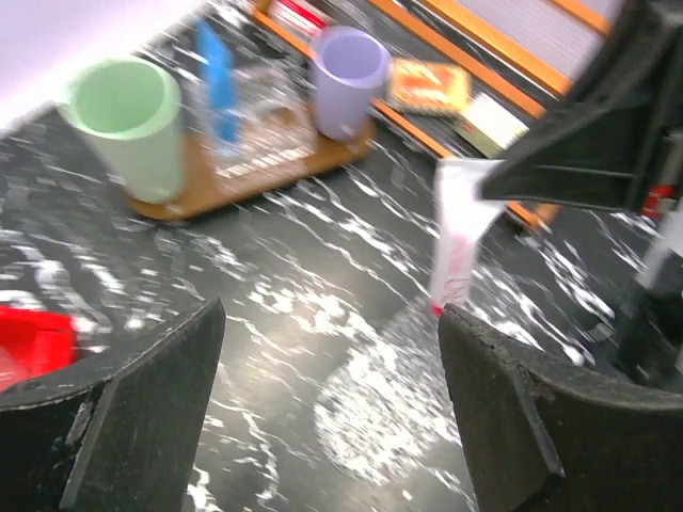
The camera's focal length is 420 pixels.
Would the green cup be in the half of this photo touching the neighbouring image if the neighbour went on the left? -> Yes
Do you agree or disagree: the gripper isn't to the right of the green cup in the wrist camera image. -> Disagree
